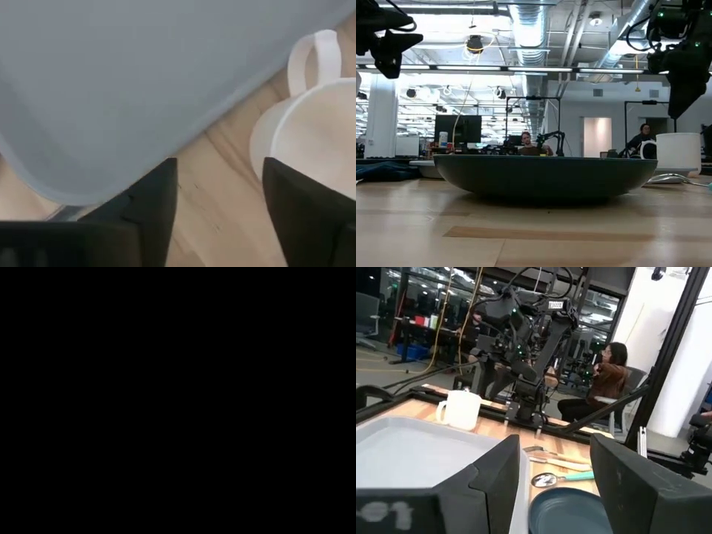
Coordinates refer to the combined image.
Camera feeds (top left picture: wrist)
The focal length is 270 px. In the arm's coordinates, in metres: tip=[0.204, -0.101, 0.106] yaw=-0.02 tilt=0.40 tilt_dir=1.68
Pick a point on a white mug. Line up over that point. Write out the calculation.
White mug: pixel (348, 148)
Where the gripper would land: (215, 148)
Offset right in the image ≈ 0.115 m
Offset up in the image ≈ 0.000 m
Image right, in the arm's axes = (cos(yaw), sin(yaw)) = (cos(-0.02), sin(-0.02)) = (1.000, -0.020)
Image up, in the arm's axes = (-sin(yaw), cos(yaw)) = (0.020, 1.000)
Move = offset right × image right + offset up × image up = 0.115 × (1.000, -0.020) + 0.000 × (0.020, 1.000) = (0.115, -0.002) m
Target = tip + move = (0.204, -0.101) + (0.115, -0.002) = (0.319, -0.103) m
Distance to move = √(0.115² + (-0.002)²) = 0.115 m
Lined up already (within 0.02 m)? 0.115 ≥ 0.02, so no
